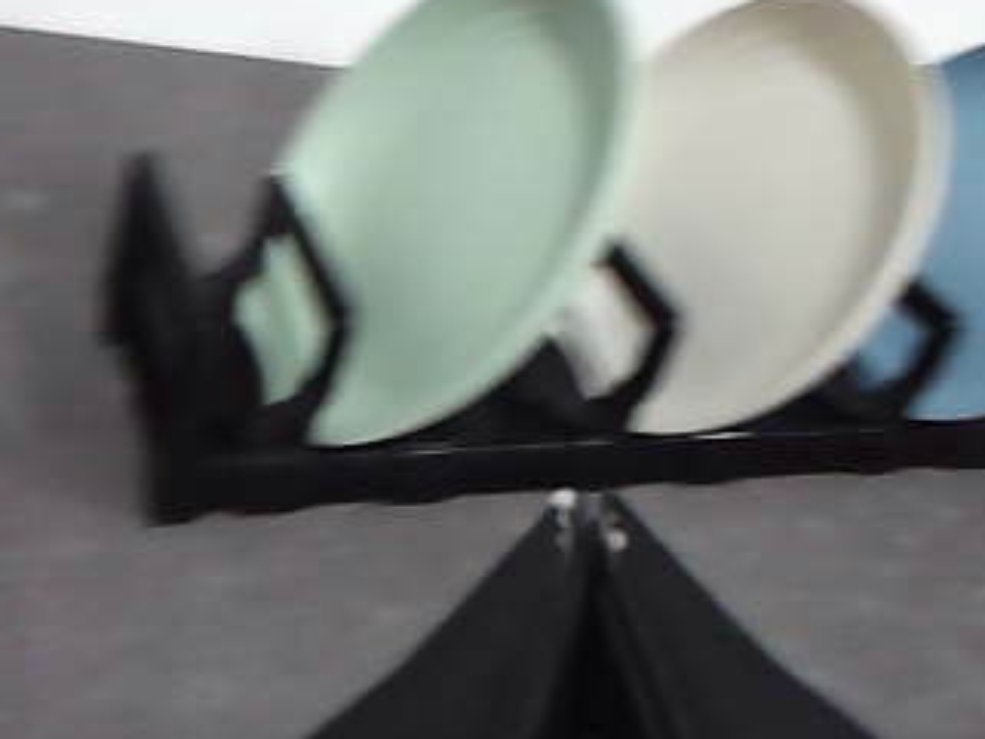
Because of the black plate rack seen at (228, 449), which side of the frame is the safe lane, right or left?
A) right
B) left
A

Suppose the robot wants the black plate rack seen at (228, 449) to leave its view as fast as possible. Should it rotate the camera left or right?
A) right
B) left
A

